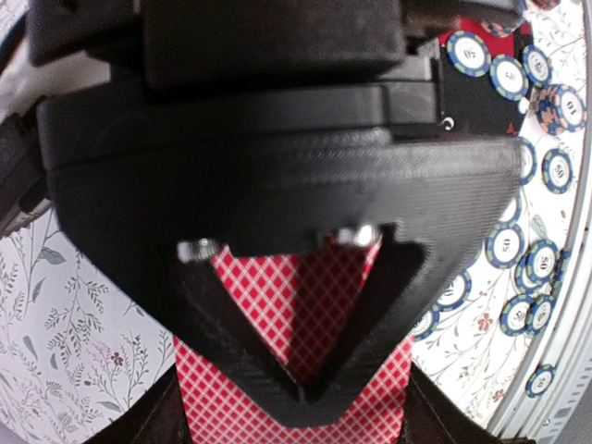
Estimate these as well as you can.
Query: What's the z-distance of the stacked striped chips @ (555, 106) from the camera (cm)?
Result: ~18 centimeters
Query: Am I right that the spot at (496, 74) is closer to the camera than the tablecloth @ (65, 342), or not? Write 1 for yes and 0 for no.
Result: 1
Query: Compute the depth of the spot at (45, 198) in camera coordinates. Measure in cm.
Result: ~9 centimeters
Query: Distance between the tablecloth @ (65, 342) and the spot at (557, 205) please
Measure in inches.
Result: ~19 inches
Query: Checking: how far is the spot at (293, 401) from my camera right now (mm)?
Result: ~65 millimeters
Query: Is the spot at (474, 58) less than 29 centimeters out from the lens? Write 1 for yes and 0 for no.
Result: 1
